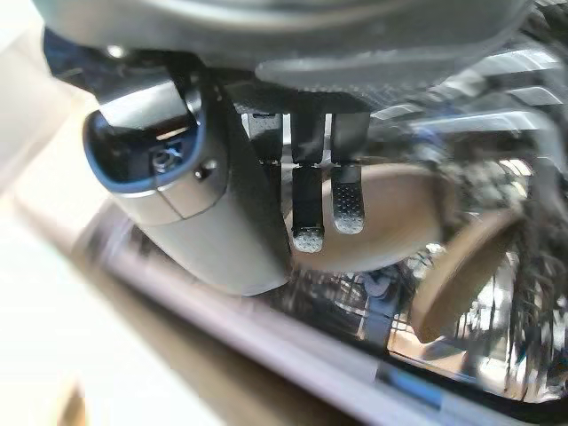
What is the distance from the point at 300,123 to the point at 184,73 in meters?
0.057

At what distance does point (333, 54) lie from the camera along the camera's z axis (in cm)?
5.4

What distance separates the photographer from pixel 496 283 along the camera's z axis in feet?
0.559

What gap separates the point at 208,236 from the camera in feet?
0.215

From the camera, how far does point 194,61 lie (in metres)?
0.058

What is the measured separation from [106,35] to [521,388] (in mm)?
249

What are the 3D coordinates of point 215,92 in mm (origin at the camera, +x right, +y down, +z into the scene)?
(-15, -29, 60)

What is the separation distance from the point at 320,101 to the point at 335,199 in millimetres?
51

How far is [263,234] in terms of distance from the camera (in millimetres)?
75

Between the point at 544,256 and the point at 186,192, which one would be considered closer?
the point at 186,192

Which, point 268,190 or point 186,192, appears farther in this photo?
point 268,190

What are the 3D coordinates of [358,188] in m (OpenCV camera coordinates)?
(0.036, -0.016, 0.126)

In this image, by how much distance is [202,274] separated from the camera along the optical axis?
0.078 metres

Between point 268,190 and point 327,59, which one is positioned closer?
point 327,59

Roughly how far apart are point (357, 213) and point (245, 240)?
0.073 metres

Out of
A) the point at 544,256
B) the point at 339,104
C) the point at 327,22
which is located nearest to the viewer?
the point at 327,22

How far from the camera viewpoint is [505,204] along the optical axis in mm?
199

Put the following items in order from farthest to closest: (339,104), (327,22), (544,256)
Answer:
(544,256) > (339,104) > (327,22)

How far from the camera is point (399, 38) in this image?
4.9cm

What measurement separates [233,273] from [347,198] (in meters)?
0.070

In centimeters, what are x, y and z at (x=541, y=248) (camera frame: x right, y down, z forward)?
(17.3, 1.8, 17.7)

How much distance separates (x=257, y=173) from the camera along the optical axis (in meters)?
0.080

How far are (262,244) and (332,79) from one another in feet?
0.148
